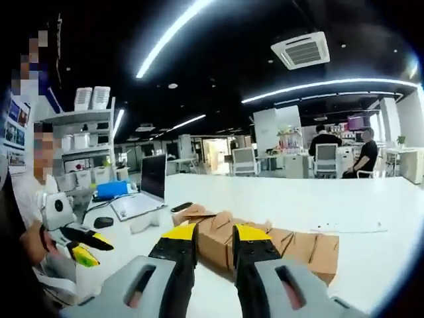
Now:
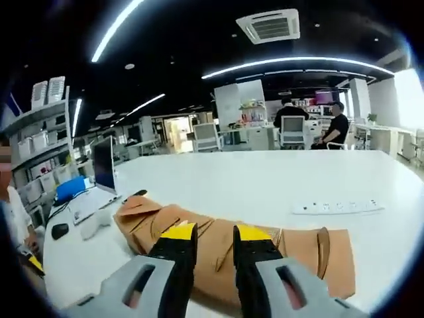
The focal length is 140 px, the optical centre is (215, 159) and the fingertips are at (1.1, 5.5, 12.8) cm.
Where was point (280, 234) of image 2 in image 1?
[291, 236]
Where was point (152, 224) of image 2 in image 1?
[212, 225]
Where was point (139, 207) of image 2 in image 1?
[197, 212]
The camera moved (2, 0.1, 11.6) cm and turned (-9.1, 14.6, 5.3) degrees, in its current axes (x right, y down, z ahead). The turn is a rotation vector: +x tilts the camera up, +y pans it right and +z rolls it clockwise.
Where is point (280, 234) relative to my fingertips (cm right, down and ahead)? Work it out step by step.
In image 1: (291, 236)
Lens distortion: too large to triangulate
Estimated depth ≈ 14.1 cm
Right of the camera ≈ 8.1 cm
Down from the camera ≈ 9.2 cm
From the fingertips = (right, down, depth) - fingertips = (8.1, 9.2, 14.1) - (1.1, 5.5, 12.8) = (7.0, 3.7, 1.3) cm
Between the fingers? no
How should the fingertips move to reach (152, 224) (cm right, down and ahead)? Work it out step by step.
In image 1: (212, 225)
Lens distortion: too large to triangulate
Estimated depth ≈ 16.1 cm
Right of the camera ≈ -8.6 cm
Down from the camera ≈ 8.8 cm
From the fingertips = (right, down, depth) - fingertips = (-8.6, 8.8, 16.1) - (1.1, 5.5, 12.8) = (-9.7, 3.3, 3.3) cm
Between the fingers? no
